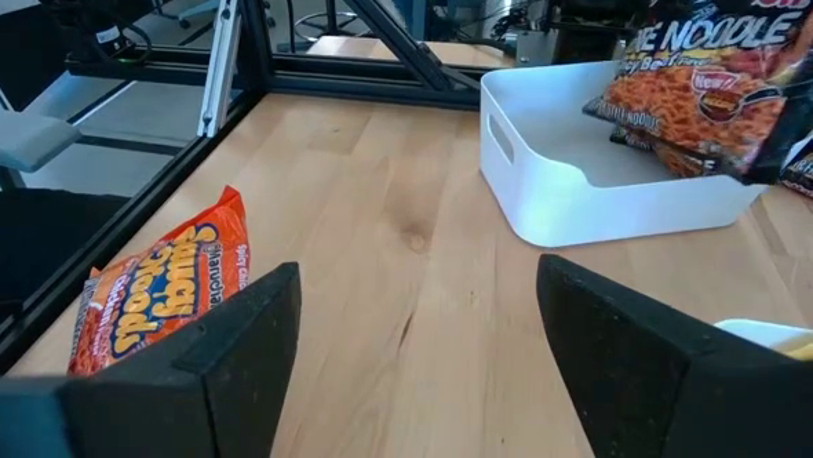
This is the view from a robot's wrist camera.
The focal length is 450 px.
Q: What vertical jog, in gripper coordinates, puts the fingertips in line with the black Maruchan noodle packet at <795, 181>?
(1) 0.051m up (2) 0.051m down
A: 2
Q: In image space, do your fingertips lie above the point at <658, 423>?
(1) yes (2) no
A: 1
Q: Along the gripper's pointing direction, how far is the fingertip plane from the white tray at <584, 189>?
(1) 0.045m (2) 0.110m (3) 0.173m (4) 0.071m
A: 3
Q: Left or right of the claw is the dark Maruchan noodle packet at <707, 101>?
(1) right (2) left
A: 1
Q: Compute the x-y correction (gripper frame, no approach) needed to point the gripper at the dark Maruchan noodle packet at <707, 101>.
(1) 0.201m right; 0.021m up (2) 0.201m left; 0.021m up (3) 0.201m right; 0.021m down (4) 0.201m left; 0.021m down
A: 1
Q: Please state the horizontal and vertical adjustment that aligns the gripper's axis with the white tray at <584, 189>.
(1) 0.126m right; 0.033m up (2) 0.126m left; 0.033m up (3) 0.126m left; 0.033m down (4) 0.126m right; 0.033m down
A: 4
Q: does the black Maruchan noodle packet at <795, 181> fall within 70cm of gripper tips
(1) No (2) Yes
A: 2
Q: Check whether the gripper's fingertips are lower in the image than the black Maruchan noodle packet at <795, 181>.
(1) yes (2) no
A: 1
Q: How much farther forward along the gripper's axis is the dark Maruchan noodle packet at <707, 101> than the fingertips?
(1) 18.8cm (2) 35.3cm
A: 1
